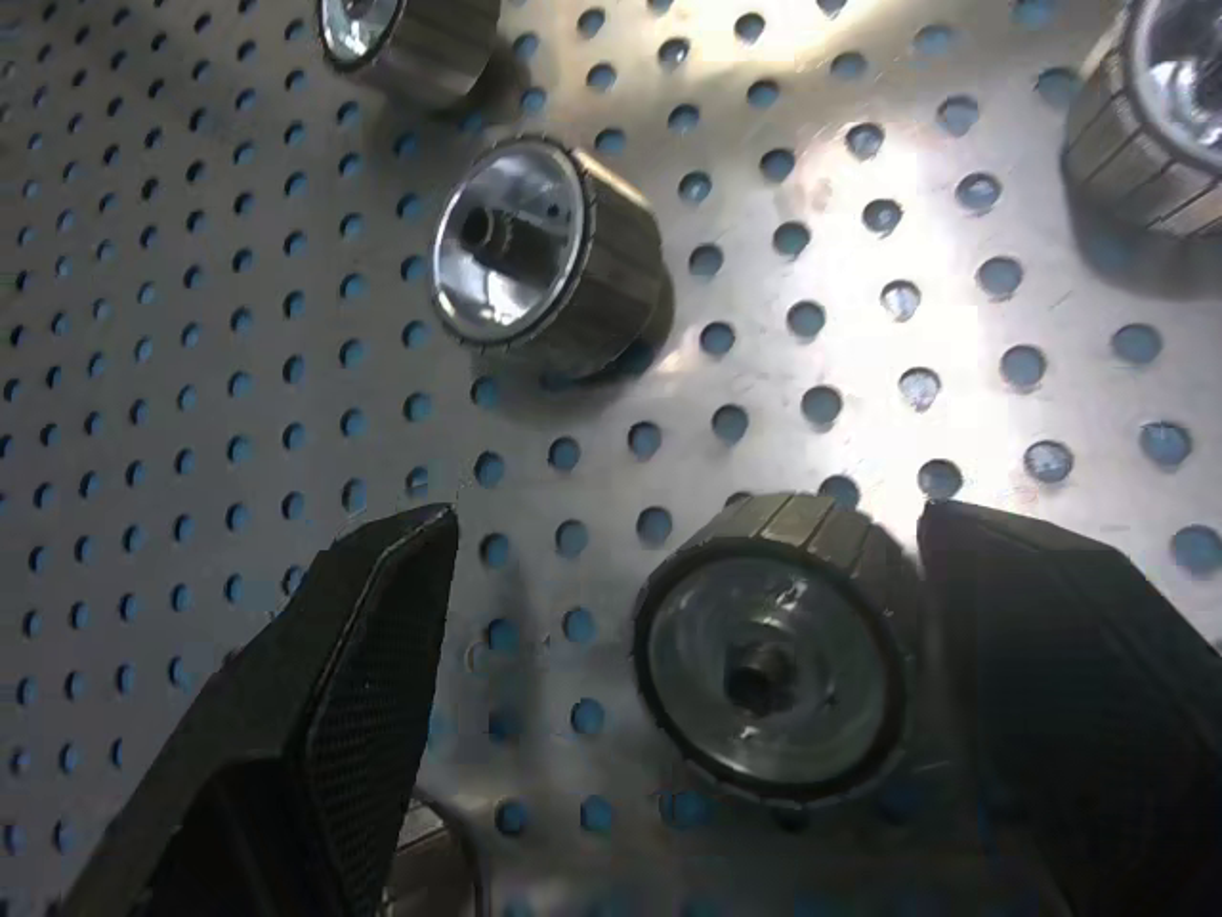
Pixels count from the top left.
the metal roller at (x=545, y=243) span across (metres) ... 0.041
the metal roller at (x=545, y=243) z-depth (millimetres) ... 122
